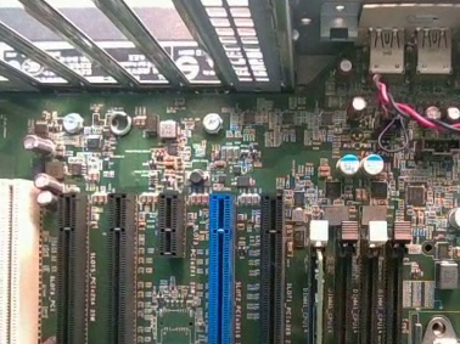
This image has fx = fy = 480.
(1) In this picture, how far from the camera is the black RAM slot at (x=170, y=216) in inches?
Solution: 7.5
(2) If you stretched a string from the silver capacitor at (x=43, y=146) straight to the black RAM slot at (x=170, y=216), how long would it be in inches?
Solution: 2.4
